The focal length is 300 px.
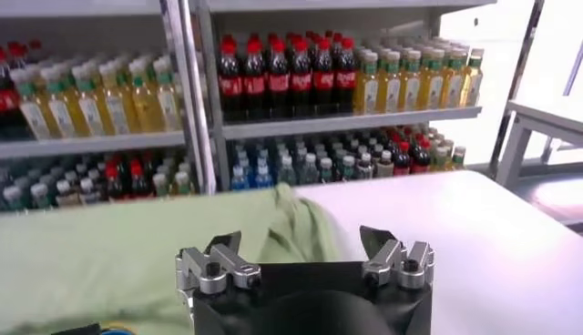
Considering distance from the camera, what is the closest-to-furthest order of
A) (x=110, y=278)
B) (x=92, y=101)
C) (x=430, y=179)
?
(x=110, y=278), (x=430, y=179), (x=92, y=101)

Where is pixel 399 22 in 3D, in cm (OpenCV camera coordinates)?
(43.2, -60.4, 122.1)

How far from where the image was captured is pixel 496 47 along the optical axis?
1460 mm

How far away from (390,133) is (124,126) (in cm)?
93.0

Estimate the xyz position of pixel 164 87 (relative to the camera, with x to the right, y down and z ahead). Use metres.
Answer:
(-0.380, -0.236, 0.867)

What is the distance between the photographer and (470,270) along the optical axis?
0.955 feet

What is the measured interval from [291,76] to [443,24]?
79.4 cm

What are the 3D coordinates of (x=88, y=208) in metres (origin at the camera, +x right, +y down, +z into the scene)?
(-0.278, 0.053, 0.399)

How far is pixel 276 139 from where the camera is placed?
1171mm

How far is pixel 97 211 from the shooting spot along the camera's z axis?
391 millimetres

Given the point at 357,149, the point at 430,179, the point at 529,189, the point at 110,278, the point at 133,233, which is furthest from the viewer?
the point at 529,189

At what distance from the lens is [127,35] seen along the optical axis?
1.071m

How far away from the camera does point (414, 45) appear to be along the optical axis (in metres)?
1.064

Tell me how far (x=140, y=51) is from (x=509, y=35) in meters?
1.680

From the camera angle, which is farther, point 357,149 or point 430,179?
point 357,149

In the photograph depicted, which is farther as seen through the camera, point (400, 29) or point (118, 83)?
point (400, 29)

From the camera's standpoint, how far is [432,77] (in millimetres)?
960

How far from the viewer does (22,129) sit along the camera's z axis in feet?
2.809

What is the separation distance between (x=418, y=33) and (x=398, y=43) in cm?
22.7

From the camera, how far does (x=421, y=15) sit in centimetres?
122.9

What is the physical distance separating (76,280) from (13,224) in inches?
6.52

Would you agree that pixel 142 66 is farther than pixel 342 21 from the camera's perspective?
No

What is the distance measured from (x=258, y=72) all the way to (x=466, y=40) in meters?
1.066
